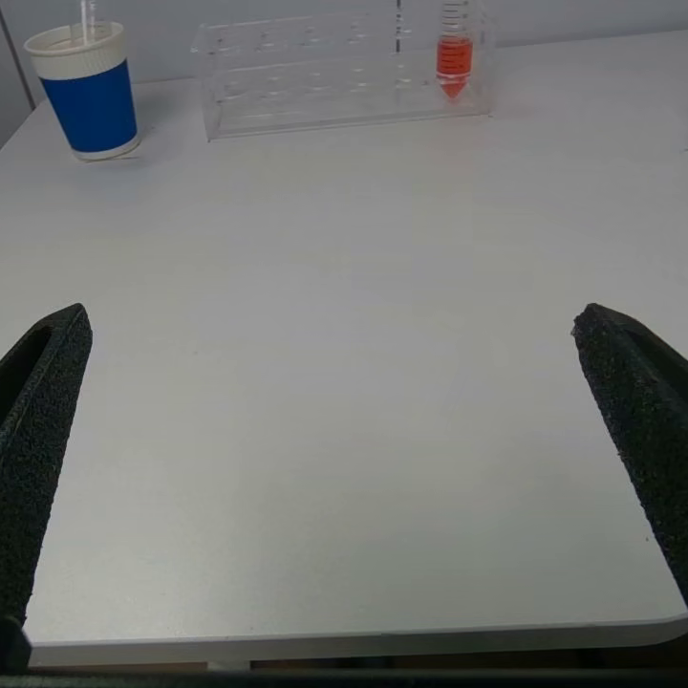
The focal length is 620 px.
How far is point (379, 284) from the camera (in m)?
0.351
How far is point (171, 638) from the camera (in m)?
0.211
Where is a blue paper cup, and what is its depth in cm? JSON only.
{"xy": [79, 68], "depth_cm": 47.4}
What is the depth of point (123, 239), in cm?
42.3
